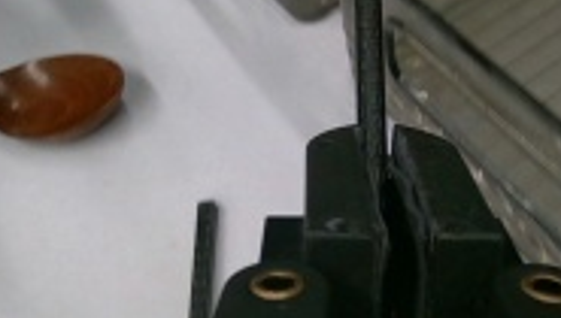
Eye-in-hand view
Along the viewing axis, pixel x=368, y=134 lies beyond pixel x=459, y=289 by 32 mm.
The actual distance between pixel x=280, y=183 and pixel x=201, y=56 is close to 74 mm.
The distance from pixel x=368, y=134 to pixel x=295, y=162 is 138 mm.
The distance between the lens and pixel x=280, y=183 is 239 mm.
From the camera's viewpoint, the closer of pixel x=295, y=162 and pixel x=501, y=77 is pixel x=501, y=77.
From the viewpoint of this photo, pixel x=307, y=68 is 263 mm away.
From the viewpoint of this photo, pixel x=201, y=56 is 279 mm away.
